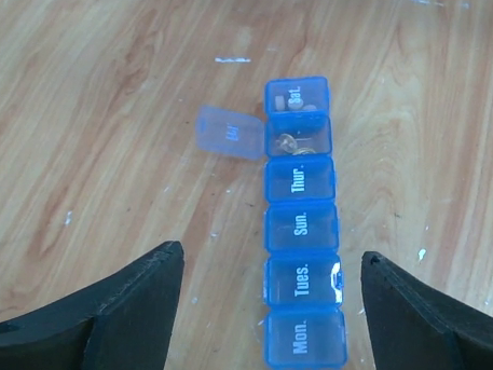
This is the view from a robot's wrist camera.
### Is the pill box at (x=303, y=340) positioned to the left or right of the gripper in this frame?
right

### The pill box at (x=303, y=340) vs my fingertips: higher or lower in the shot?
lower

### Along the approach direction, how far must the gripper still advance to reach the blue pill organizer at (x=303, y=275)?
27 millimeters

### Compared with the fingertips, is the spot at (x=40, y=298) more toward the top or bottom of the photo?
bottom

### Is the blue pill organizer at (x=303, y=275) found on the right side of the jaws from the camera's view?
yes

